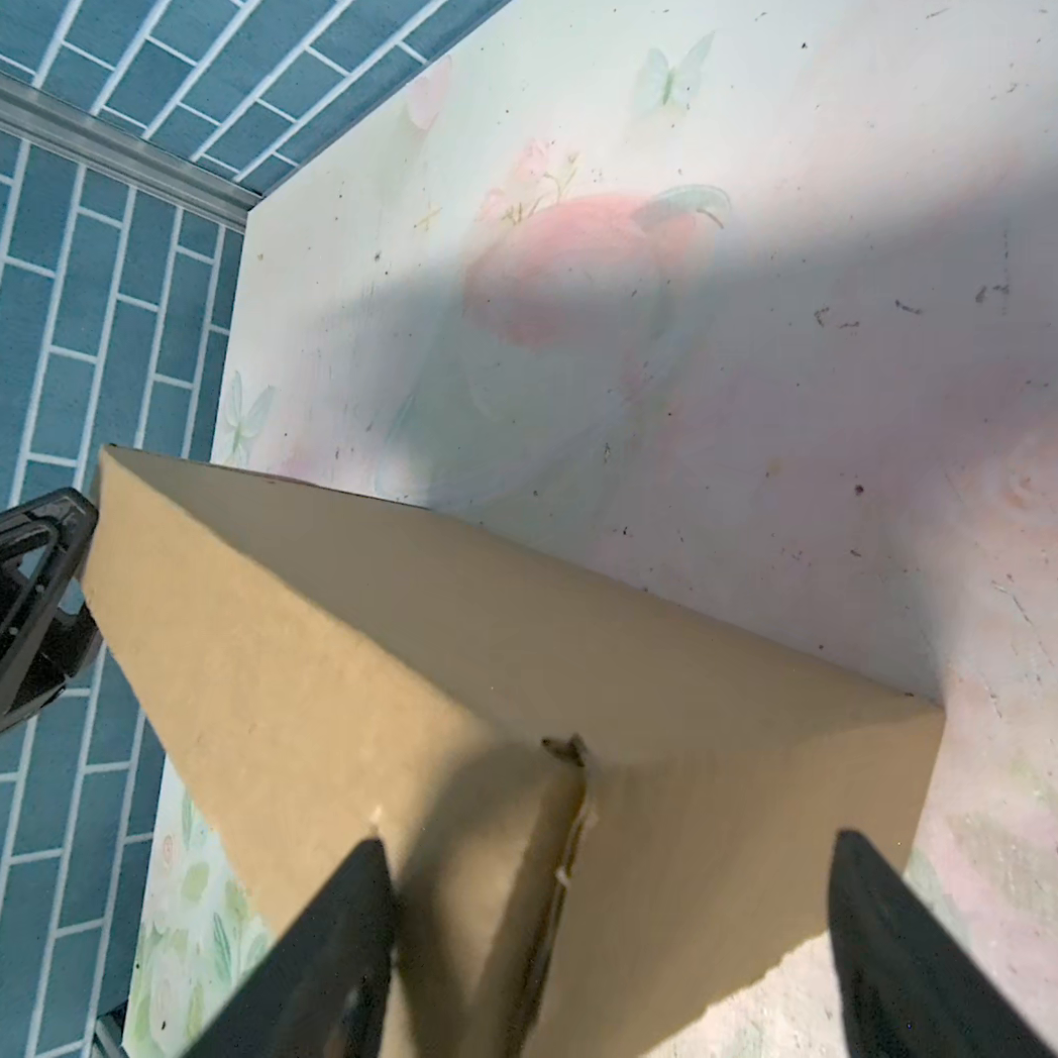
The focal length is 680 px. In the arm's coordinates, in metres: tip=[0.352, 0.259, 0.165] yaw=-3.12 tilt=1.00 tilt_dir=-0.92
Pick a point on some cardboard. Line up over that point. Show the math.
Cardboard: pixel (374, 668)
Where the gripper would land: (594, 871)
Error right in the picture ≈ -0.033 m
Error up in the picture ≈ 0.026 m
Picture right, in the arm's axes = (cos(yaw), sin(yaw)) = (cos(-3.12), sin(-3.12)) = (-1.000, -0.022)
Picture up, in the arm's axes = (-sin(yaw), cos(yaw)) = (0.022, -1.000)
Move = error right × picture right + error up × picture up = -0.033 × (-1.000, -0.022) + 0.026 × (0.022, -1.000) = (0.034, -0.025) m
Target = tip + move = (0.352, 0.259) + (0.034, -0.025) = (0.386, 0.234) m
Length of the move = √(0.034² + (-0.025)²) = 0.042 m
Lined up already (within 0.02 m)? 0.042 ≥ 0.02, so no
